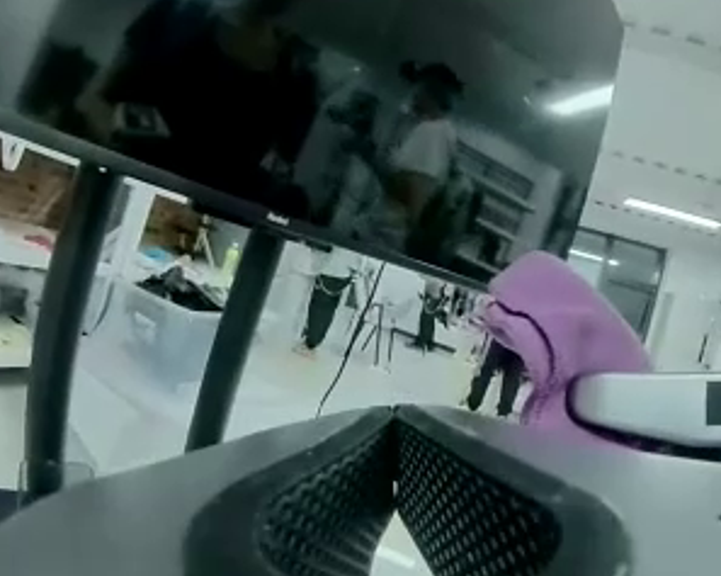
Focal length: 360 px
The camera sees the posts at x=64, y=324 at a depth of 31.5 cm.
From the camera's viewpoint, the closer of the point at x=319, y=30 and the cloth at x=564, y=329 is the cloth at x=564, y=329.
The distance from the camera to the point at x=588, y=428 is 15.0 cm.
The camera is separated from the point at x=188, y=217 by 251.5 cm.
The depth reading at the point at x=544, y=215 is 54.3 cm.
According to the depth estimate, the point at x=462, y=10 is 33.4 cm from the camera.
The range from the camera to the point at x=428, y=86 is 34.4 cm.
